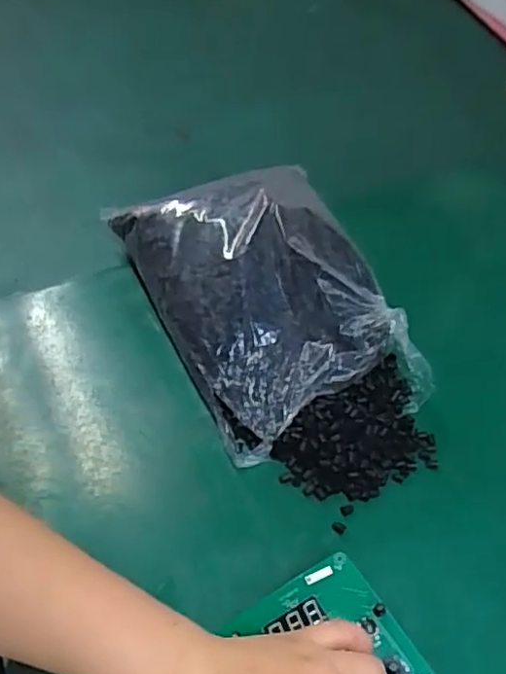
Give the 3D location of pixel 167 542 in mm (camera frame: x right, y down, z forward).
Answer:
(-61, 150, 422)

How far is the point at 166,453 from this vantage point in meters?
0.483

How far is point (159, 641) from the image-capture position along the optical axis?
28.9 cm

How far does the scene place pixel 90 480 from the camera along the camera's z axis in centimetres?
46.1

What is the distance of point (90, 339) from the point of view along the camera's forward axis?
56.5 centimetres

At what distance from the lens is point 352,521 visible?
0.443m

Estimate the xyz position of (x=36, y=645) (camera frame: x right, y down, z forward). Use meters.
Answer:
(-0.112, 0.162, 0.300)

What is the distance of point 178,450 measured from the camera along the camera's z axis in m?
0.485

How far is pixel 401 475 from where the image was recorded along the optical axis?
474mm

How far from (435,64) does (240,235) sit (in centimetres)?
47.1

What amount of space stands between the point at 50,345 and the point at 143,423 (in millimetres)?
119

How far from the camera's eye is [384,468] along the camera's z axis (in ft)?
1.539

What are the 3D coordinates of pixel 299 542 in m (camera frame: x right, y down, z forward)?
(0.033, 0.151, 0.424)

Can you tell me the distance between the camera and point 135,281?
617 millimetres
